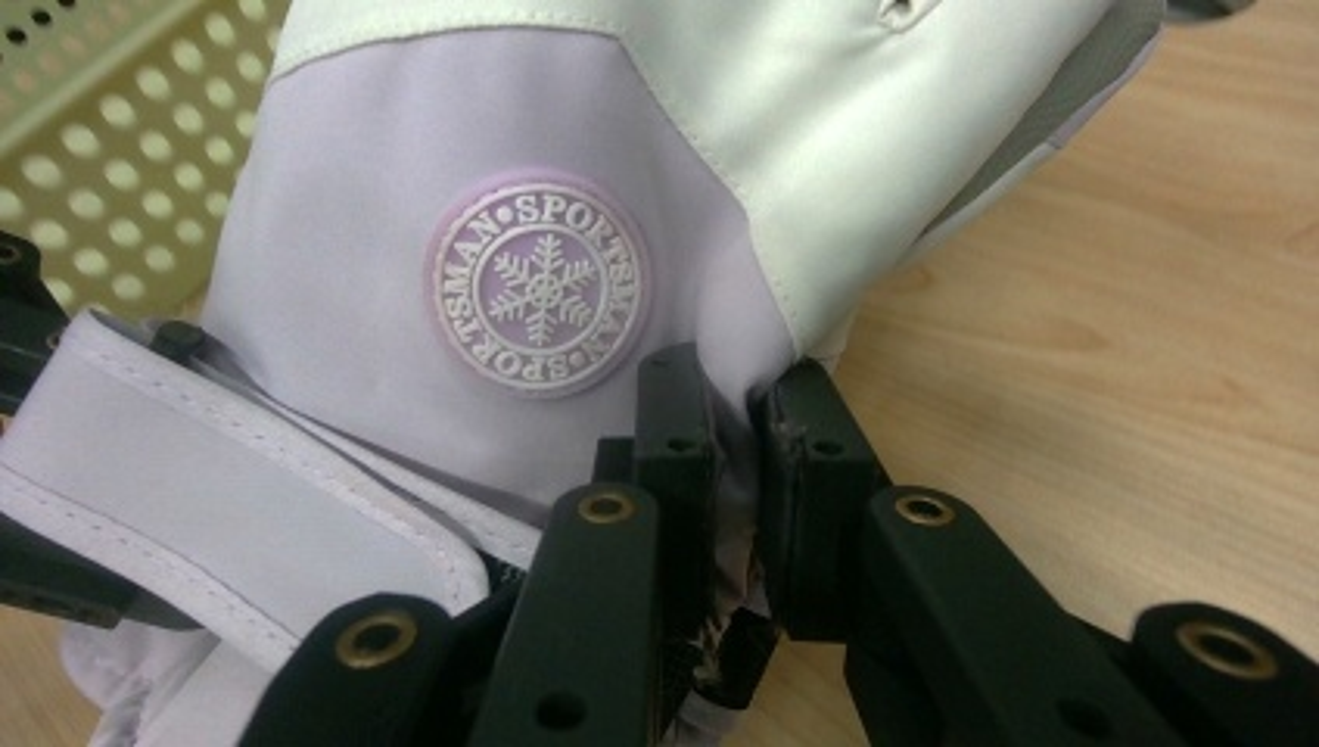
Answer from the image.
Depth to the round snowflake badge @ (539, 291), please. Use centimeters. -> 9.2 cm
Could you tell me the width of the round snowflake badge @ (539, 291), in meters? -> 0.027 m
